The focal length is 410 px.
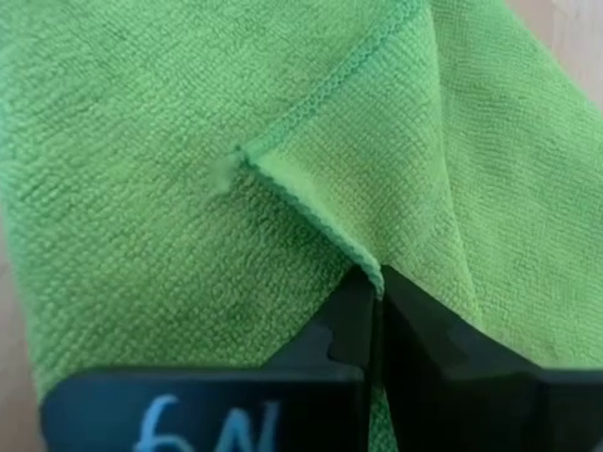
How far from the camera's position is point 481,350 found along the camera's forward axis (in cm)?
6.3

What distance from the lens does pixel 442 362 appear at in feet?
0.195

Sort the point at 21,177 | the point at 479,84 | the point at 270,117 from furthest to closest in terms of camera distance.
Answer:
the point at 479,84 → the point at 270,117 → the point at 21,177

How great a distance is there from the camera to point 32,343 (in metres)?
0.086

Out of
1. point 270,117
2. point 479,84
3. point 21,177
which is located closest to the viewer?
point 21,177

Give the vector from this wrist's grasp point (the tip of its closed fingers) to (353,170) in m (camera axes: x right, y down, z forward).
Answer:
(-0.004, -0.034, 0.008)

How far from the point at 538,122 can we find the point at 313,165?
3.65 inches

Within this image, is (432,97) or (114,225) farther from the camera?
(432,97)

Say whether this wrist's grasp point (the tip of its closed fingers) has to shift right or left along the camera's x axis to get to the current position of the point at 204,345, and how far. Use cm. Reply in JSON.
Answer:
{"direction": "left", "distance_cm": 4.1}

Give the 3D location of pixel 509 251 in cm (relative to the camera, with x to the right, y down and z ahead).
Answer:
(6.9, 0.9, 13.1)

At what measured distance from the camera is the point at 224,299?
100mm

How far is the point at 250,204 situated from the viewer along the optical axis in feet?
0.353

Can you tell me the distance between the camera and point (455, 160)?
5.36 inches

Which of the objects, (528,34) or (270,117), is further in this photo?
(528,34)

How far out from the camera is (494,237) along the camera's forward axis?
13.1cm

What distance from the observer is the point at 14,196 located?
0.093m

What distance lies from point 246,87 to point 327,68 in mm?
27

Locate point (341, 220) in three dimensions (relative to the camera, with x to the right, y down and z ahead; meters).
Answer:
(0.011, -0.002, 0.110)

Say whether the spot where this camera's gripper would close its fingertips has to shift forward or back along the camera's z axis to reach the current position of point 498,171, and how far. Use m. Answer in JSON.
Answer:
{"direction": "forward", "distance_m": 0.031}

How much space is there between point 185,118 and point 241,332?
5.7 cm

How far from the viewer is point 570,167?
0.145m

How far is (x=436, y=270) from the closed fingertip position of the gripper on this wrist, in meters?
0.022

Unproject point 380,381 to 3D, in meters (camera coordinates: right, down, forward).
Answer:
(0.019, 0.037, 0.095)

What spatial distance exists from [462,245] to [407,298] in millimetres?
50

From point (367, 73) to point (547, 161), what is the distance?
7.6 cm

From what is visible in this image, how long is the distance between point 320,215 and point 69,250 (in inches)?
2.28
